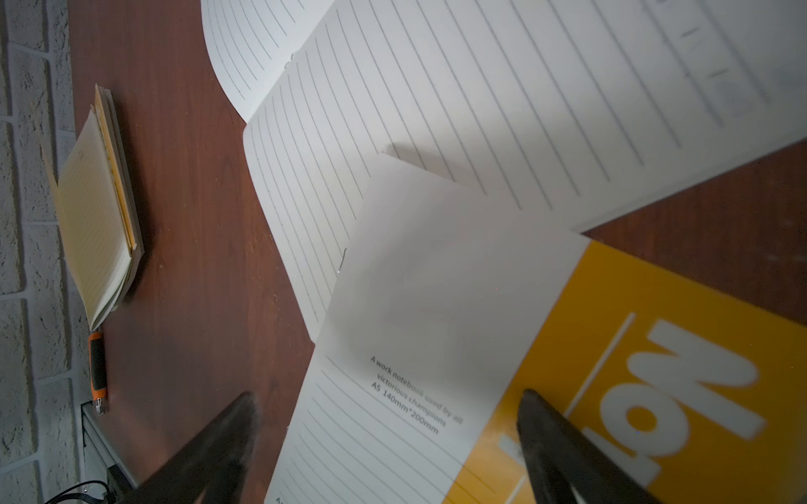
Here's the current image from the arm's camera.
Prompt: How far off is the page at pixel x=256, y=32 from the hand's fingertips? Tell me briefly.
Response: Close to 19.3 centimeters.

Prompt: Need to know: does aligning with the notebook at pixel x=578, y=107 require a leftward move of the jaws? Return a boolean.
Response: False

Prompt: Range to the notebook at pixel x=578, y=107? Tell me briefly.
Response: It's 8.3 centimeters away.

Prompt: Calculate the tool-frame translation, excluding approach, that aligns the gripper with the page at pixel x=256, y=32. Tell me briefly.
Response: Move the gripper 7.9 centimeters left and 11.9 centimeters up.

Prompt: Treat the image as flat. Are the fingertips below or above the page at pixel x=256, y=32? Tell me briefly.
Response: In the image, the fingertips are below the page at pixel x=256, y=32.

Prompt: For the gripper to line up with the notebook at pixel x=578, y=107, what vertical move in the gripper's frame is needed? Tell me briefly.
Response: A correction of 8.5 centimeters up.

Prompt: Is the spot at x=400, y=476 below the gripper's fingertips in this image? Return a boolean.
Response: True.

